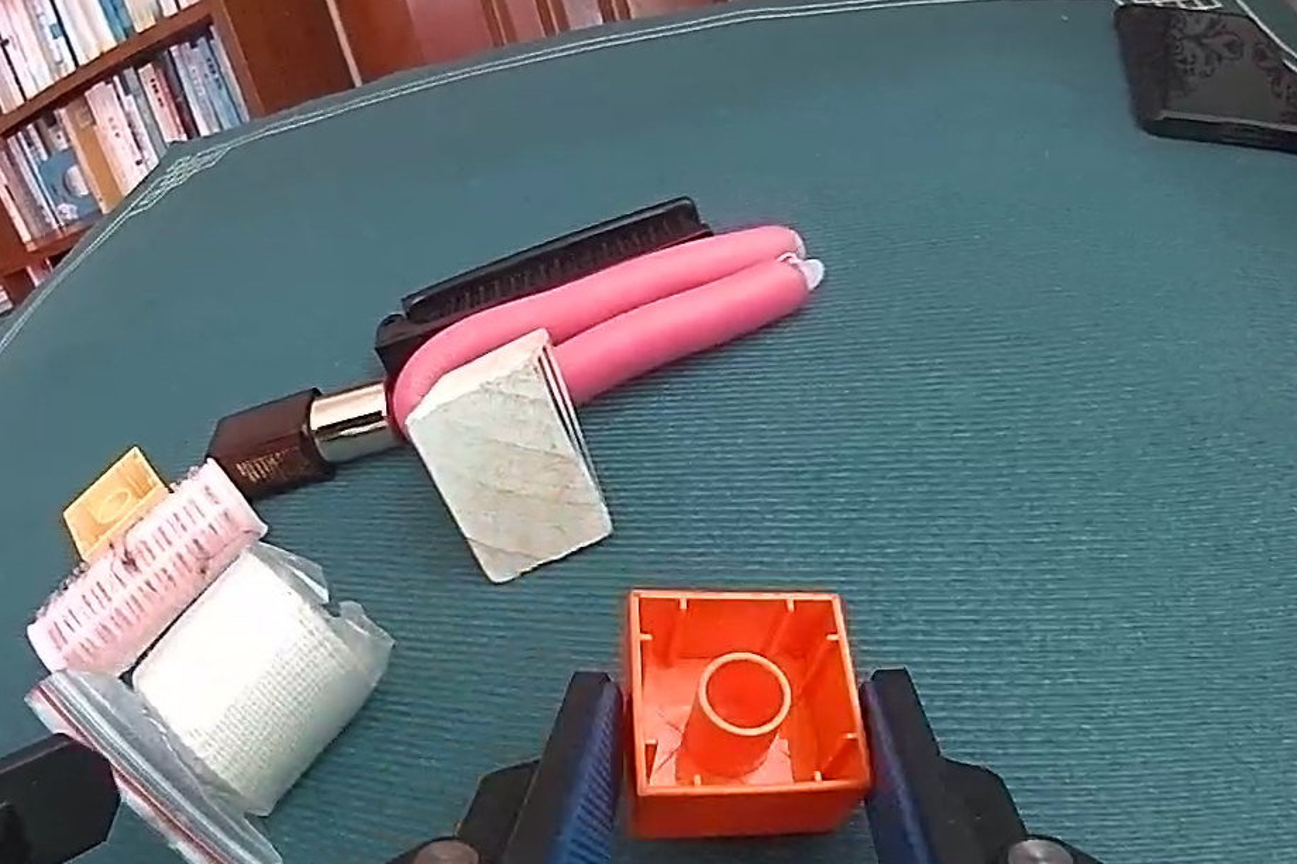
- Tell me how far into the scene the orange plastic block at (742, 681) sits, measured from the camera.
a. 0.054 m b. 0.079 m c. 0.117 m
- c. 0.117 m
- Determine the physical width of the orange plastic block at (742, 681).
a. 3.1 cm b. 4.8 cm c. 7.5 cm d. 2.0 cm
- a. 3.1 cm
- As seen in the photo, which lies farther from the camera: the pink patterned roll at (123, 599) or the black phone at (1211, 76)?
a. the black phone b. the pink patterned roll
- a. the black phone
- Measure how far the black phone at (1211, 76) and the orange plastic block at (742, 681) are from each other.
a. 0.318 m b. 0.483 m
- a. 0.318 m
